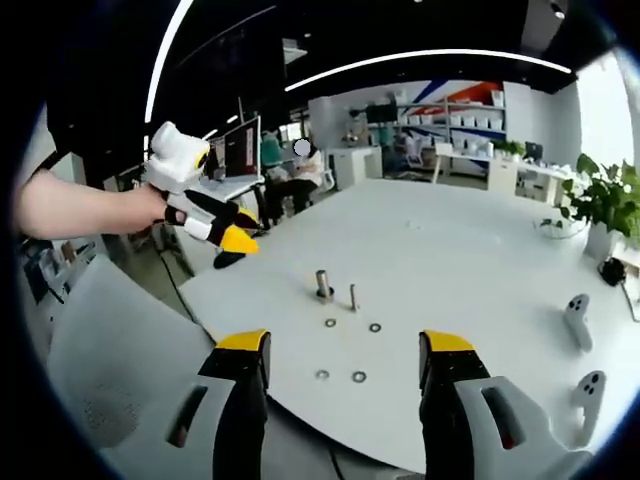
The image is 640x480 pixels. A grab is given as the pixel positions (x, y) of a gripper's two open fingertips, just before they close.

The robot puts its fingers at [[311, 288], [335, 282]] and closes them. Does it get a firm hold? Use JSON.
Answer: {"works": true}

